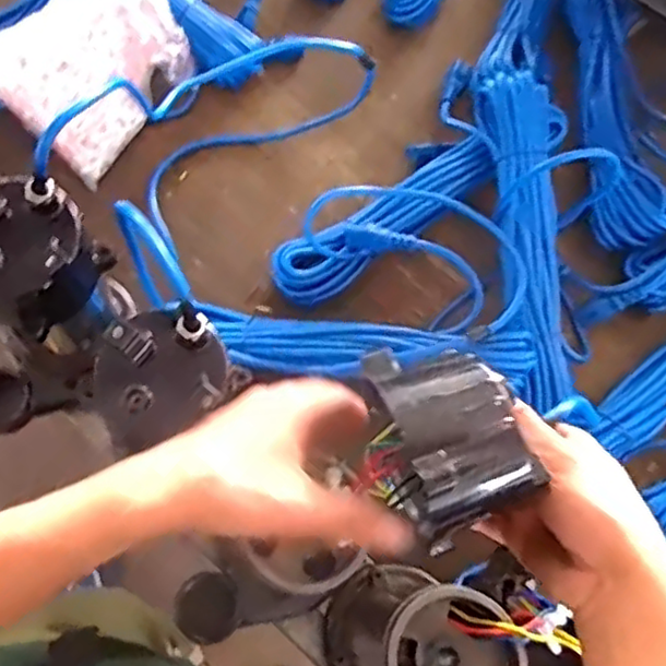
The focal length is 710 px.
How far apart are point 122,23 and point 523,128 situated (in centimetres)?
42.0

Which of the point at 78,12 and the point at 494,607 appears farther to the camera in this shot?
the point at 78,12

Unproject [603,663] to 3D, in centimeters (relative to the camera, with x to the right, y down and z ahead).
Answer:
(12.8, 15.9, 36.4)

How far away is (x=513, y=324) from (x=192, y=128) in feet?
1.31

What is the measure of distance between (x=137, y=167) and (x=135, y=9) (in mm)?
166

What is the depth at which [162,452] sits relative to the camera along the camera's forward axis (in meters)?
0.37

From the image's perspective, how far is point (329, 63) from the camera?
31.61 inches

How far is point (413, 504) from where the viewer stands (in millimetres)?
417

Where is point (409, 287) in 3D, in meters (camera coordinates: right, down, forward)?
(0.077, -0.049, 0.758)

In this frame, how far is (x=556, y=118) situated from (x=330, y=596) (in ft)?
1.72

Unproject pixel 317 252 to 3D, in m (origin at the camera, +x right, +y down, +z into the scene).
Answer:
(-0.019, -0.079, 0.690)

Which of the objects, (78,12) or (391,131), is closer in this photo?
(78,12)

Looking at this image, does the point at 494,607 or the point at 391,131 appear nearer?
the point at 494,607

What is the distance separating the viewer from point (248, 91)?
0.80 meters

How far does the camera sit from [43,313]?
0.49 metres

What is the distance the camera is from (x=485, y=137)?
735mm

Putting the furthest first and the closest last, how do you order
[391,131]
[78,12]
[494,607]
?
[391,131] > [78,12] > [494,607]

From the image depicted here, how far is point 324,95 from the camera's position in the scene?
80.7 cm

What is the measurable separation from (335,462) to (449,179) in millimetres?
401

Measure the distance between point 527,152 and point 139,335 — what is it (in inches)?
17.30

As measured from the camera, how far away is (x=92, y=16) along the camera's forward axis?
2.307 feet

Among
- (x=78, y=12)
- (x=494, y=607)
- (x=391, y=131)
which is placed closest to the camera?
(x=494, y=607)

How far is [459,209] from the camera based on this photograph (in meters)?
0.73
